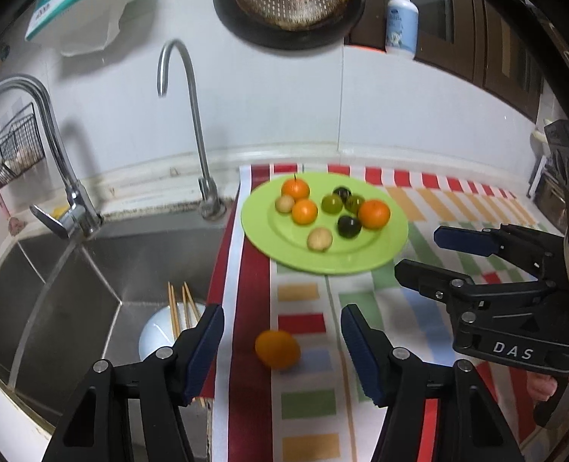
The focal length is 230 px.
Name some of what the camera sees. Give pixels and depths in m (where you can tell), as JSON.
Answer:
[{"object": "stray orange", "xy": [278, 348], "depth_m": 0.155}, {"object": "striped cloth", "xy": [304, 401], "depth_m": 0.139}, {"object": "green plate", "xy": [383, 253], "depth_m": 0.240}, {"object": "sink", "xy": [75, 279]}]

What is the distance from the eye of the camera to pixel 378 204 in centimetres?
27.4

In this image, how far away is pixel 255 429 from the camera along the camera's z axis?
0.401ft

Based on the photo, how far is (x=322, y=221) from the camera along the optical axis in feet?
0.994

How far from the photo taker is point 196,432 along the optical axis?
0.818ft

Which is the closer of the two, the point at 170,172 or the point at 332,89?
the point at 332,89

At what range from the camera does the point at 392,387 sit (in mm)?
59

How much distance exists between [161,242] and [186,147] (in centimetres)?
17.6

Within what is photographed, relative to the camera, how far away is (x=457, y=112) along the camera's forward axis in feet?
1.125

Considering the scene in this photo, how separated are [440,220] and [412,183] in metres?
0.118

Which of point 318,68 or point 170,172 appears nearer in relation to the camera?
point 318,68

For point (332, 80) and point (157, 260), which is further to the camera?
point (157, 260)

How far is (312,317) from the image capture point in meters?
0.199

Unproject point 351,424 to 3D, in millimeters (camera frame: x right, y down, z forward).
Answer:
(50, 140, 122)

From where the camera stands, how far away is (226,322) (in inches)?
7.75

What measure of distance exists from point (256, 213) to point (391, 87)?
12.87 inches

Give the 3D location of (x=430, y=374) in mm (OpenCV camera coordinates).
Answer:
(53, 50, 60)

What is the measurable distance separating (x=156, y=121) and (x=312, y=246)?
0.346 m
